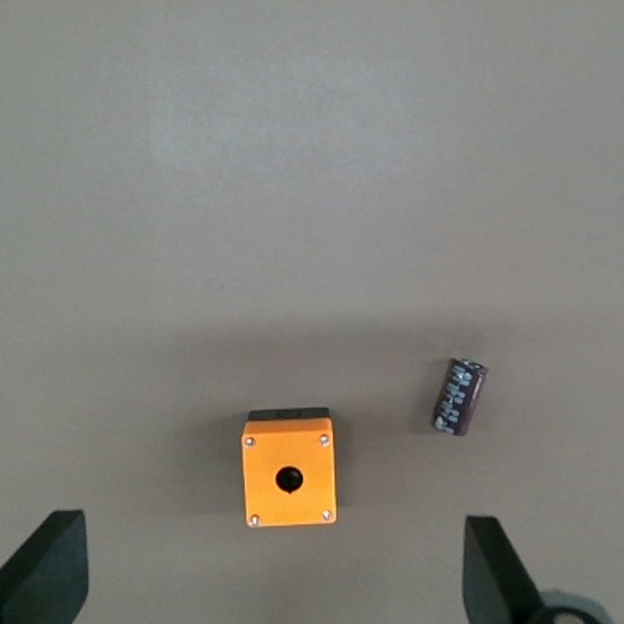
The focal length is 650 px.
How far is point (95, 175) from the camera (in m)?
0.534
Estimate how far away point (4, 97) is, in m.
0.523
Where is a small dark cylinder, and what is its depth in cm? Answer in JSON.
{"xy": [461, 395], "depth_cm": 54.3}
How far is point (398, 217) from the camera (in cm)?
54.6
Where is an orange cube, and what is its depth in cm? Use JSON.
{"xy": [288, 471], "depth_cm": 52.0}
